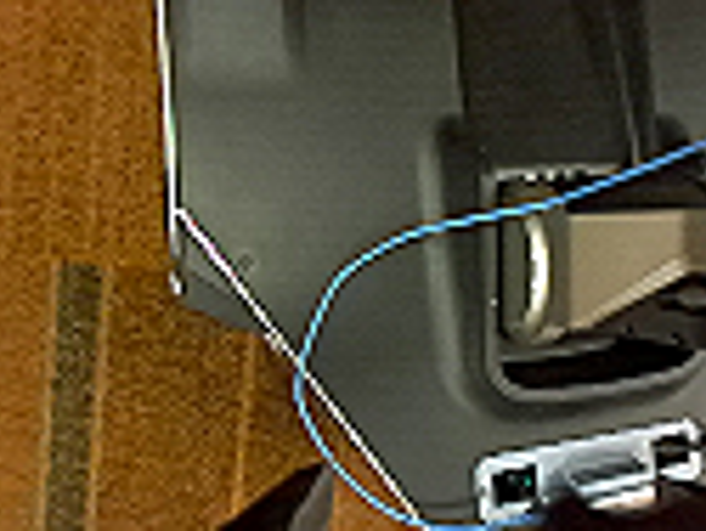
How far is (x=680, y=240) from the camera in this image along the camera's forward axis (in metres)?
0.246

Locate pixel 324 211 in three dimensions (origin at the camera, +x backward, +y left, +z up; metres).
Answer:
(-0.397, 0.021, 0.041)

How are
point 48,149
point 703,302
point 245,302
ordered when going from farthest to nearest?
point 48,149, point 245,302, point 703,302

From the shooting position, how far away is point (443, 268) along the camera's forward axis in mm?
392

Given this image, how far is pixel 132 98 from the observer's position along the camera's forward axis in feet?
2.144

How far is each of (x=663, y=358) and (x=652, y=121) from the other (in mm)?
218

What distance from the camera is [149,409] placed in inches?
27.32

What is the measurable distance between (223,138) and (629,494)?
439 millimetres

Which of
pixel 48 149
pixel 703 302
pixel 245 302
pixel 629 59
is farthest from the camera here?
pixel 48 149

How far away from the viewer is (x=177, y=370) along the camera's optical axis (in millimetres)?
694

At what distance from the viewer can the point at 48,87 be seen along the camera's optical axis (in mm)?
639

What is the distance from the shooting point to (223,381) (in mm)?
704

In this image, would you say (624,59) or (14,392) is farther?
(14,392)

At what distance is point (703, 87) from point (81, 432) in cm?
80.8

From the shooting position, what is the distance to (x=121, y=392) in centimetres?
68.6

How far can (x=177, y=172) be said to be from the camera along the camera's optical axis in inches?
15.25

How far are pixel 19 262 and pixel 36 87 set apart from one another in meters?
0.208

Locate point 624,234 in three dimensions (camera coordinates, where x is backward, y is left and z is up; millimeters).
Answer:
(-275, -152, 17)

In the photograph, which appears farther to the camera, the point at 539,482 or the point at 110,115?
the point at 110,115

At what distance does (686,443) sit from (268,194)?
17.01 inches

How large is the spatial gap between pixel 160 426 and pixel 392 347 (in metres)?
0.439

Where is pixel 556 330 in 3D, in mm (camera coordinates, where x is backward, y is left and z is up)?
(-341, -140, -45)

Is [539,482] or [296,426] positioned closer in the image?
[539,482]
